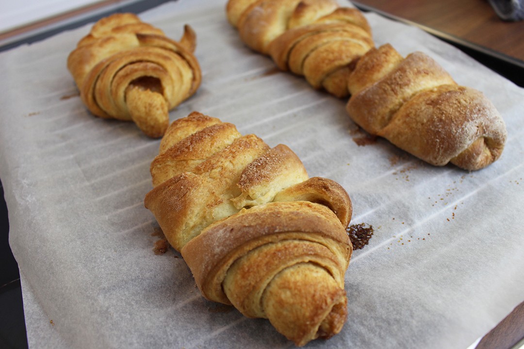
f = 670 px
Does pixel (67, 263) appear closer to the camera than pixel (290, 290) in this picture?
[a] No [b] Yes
a
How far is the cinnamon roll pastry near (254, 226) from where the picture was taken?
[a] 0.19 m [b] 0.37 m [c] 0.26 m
c
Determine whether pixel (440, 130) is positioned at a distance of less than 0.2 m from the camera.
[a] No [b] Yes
a
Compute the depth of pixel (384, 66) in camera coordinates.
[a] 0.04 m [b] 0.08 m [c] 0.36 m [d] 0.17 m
c
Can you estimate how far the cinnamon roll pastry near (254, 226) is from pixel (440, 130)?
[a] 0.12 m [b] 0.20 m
a
